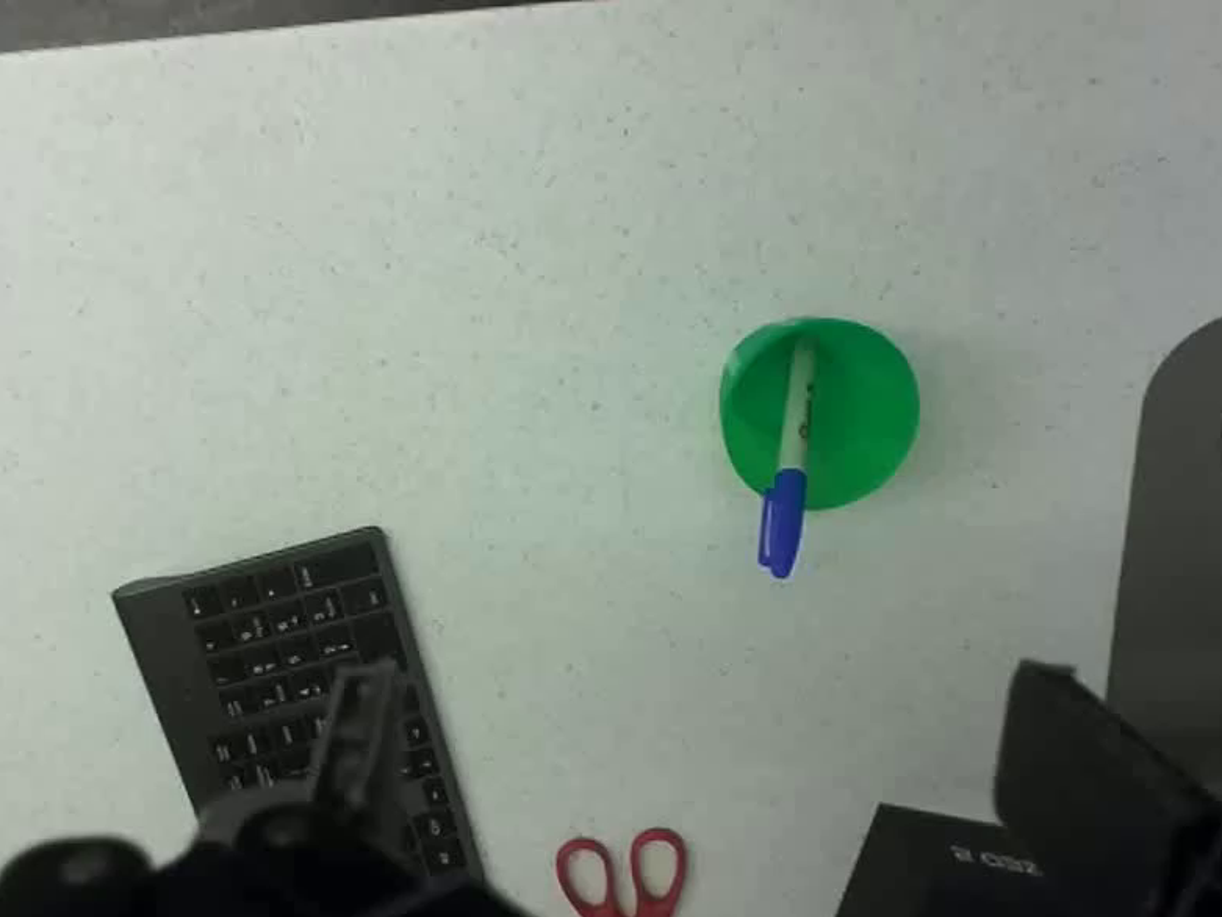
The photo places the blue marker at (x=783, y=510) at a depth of 0.453 m.
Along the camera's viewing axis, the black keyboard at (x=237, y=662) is 0.579 m out.
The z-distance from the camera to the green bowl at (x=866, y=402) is 0.470 m.
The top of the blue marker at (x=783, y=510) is 0.113 m above the counter.
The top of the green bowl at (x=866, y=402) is 0.075 m above the counter.
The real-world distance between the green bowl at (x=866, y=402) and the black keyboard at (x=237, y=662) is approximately 0.322 m.
